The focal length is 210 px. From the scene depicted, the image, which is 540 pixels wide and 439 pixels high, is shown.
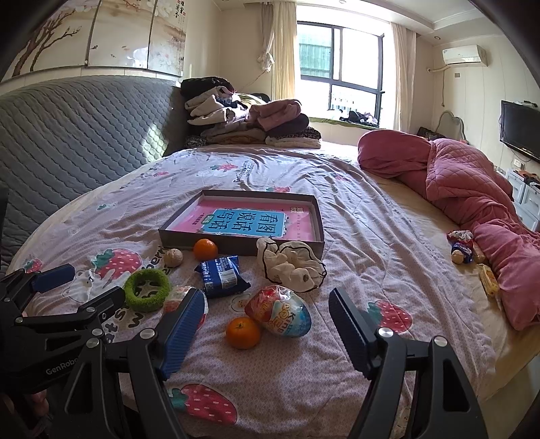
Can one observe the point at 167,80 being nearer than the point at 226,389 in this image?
No

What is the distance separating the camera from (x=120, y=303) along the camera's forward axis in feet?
0.44

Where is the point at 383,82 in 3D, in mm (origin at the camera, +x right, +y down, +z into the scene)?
(2020, -2680, 2434)

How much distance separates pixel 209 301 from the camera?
261 millimetres

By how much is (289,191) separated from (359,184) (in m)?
0.29

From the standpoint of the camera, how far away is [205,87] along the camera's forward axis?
124.0 centimetres

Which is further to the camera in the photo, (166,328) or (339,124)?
(339,124)

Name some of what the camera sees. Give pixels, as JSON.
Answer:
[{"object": "pink quilt", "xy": [473, 189]}]

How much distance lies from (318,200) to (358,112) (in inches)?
124.57

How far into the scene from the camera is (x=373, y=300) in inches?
10.14

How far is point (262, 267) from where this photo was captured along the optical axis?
24.9 cm

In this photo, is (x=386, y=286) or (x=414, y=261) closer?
(x=386, y=286)

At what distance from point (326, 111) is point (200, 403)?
11.554 ft

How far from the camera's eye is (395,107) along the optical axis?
208.1 centimetres

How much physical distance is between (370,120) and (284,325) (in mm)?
3485

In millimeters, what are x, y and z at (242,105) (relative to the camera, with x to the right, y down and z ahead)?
(-215, -1094, 1473)

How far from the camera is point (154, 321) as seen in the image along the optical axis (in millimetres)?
221

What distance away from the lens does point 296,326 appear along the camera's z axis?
0.664 feet
